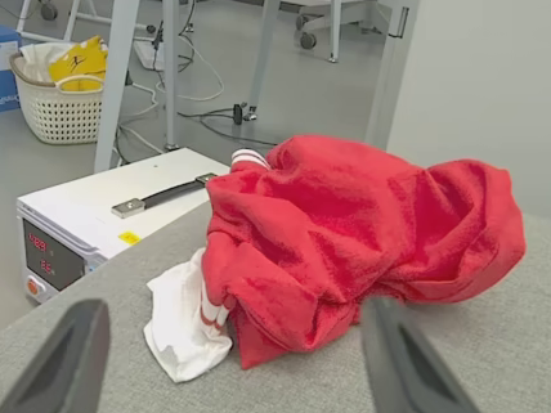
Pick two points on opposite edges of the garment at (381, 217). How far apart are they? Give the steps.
Physical size: about 16.2 cm
Opposite edges: (204, 276), (509, 176)
Size in the image = sqrt((509 - 204)^2 + (276 - 176)^2) = 321 px
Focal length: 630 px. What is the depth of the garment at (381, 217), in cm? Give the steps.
Depth = focal length * physical size / size in the image = 630 * 16.2 / 321 = 31.8 cm
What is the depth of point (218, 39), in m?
2.544
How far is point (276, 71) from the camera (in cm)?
221.3
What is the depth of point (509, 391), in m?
0.303
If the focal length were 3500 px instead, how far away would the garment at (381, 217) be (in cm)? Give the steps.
Depth = focal length * physical size / size in the image = 3500 * 16.2 / 321 = 176.6 cm
